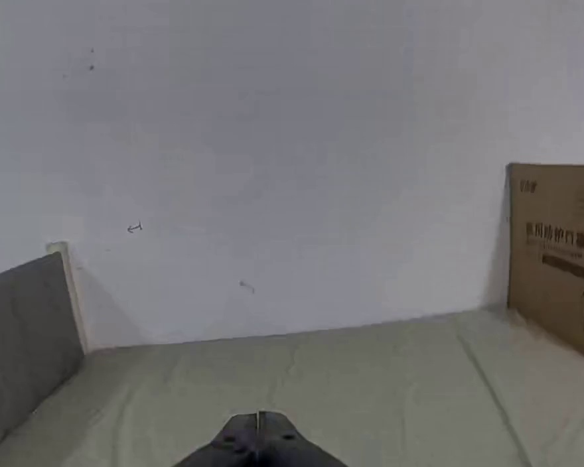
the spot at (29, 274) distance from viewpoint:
0.857 m
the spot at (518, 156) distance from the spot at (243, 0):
1.050 m
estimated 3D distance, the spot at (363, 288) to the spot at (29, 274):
1.000 m
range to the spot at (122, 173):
1.077 m
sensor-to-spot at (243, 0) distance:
1.035 m
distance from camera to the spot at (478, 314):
1.169 m
